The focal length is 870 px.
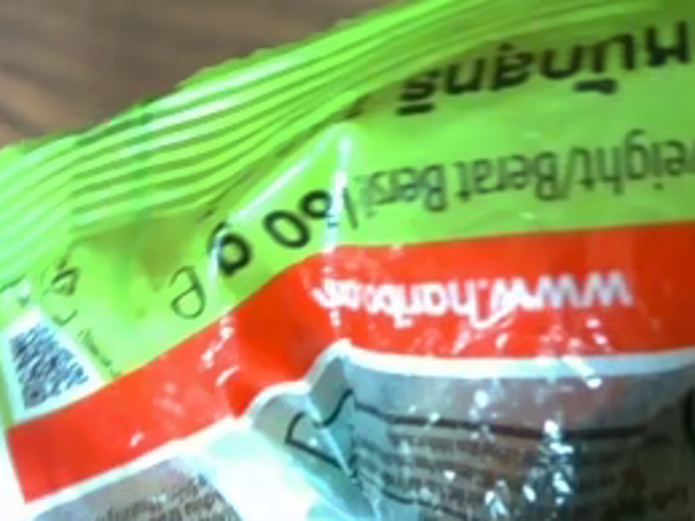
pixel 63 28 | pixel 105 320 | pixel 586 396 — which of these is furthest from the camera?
pixel 63 28

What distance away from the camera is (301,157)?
8.5 centimetres

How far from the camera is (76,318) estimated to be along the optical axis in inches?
3.91

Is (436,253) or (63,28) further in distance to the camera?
(63,28)

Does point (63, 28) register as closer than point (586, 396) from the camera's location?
No

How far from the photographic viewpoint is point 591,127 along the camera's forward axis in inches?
2.58

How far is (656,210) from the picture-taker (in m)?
0.064

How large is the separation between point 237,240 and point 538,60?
0.034 metres

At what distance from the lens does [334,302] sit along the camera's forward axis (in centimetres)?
7.8

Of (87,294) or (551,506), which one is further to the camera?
(87,294)

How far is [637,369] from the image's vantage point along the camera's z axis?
0.064m

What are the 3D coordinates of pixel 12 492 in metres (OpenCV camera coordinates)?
(-0.035, 0.025, 0.103)

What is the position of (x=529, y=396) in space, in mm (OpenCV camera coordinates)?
(14, 11, 67)

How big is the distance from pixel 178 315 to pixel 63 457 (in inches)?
0.86

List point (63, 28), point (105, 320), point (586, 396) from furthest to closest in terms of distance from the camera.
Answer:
point (63, 28) → point (105, 320) → point (586, 396)

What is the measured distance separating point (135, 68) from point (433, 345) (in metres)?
0.076

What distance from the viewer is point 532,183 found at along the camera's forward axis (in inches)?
2.62

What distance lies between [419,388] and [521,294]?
12 millimetres

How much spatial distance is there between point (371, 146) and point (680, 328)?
1.17 inches

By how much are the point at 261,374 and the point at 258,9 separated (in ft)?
0.150

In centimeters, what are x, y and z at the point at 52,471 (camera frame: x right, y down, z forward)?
(-3.0, 2.2, 10.1)

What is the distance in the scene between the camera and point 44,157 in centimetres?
10.8

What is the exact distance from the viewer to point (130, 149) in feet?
0.333
